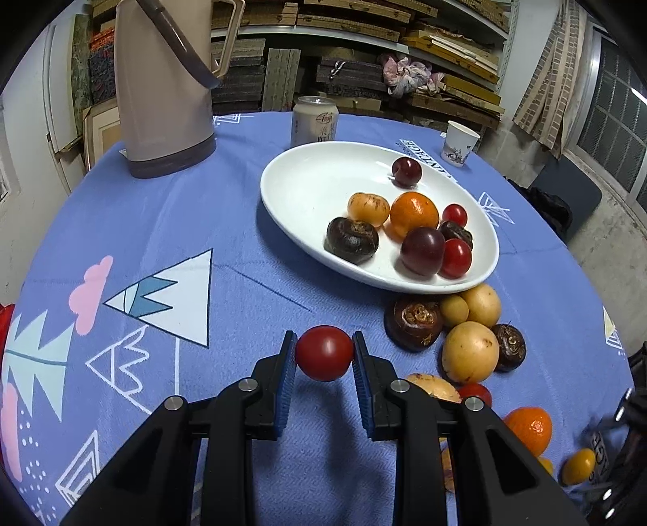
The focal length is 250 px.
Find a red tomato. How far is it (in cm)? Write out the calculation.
Pixel: (324, 349)
Opposite edges: (324, 325), (324, 381)
Size in the image = 381 - 325 = 56 px
Actual size ≈ 2.6 cm
Depth = focal length * actual size / size in the image = 250 * 2.6 / 56 = 11.6 cm
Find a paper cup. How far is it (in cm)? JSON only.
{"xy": [461, 139], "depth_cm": 38.2}
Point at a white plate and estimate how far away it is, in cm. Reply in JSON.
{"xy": [308, 183], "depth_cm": 26.9}
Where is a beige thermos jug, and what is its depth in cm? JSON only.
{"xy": [160, 143], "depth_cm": 25.1}
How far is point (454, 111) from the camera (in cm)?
106.8
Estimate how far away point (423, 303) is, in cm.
17.0
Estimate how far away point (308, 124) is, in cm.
28.9
